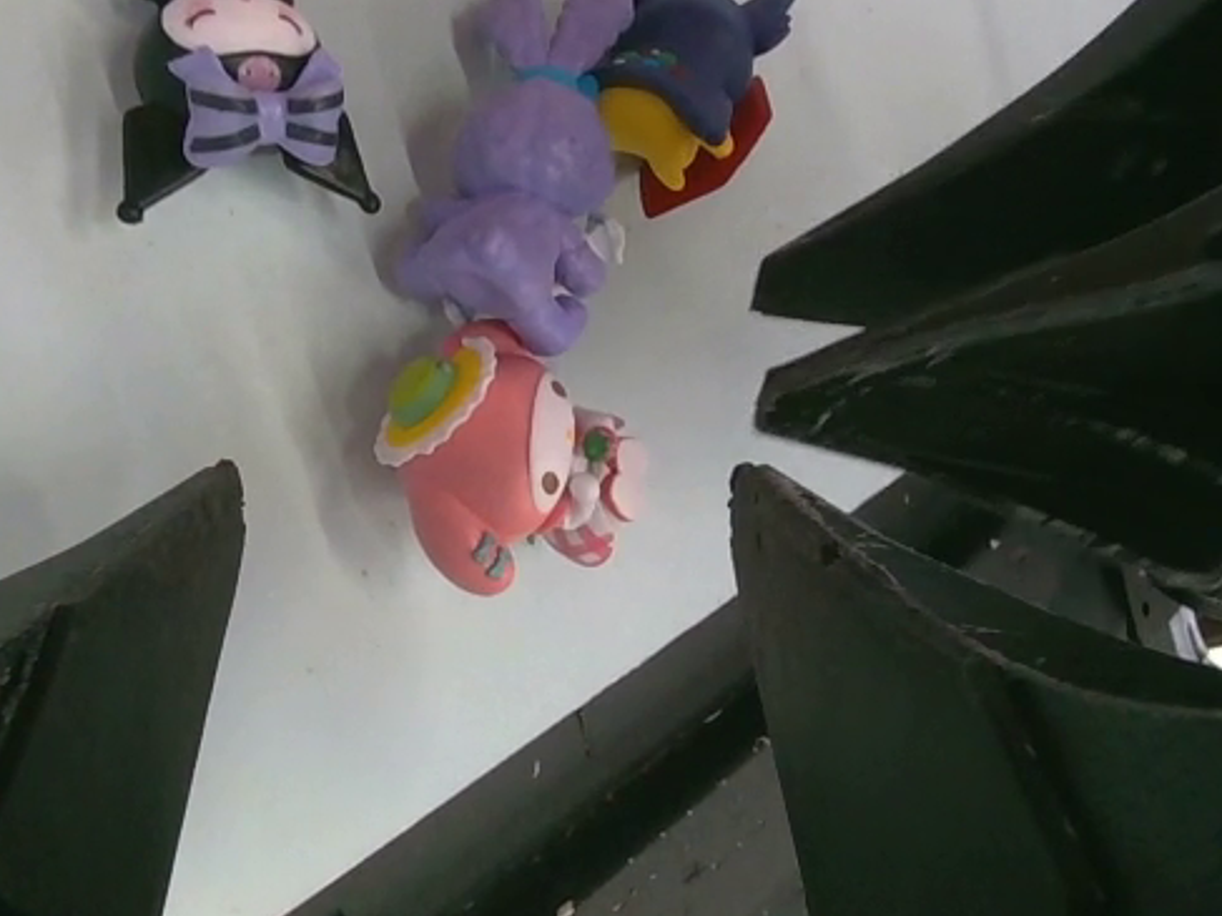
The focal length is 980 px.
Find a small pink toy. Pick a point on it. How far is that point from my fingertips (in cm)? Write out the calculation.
Where the fingertips would meet: pixel (480, 491), depth ≈ 14.9 cm
Small pink toy: pixel (503, 465), depth ≈ 19.5 cm
Ahead = object depth - fingertip depth = 19.5 - 14.9 = 4.6 cm
Right of the fingertips ≈ 0.4 cm
Down from the fingertips ≈ 0.0 cm
Straight-line distance = √(ahead² + right² + down²) = √(4.6² + 0.4² + 0.0²) = 4.6 cm
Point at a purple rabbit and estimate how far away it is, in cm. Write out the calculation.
Location: (503, 252)
Edge pixels: (461, 128), (617, 178)
Span in the image = √((617 - 461)² + (178 - 128)²) = 164 px
Actual span ≈ 3.6 cm
Distance = focal length · actual span / span in the image = 980 · 3.6 / 164 = 21.5 cm
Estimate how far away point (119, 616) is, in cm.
10.2
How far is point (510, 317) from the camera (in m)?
0.205
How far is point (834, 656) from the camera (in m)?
0.104
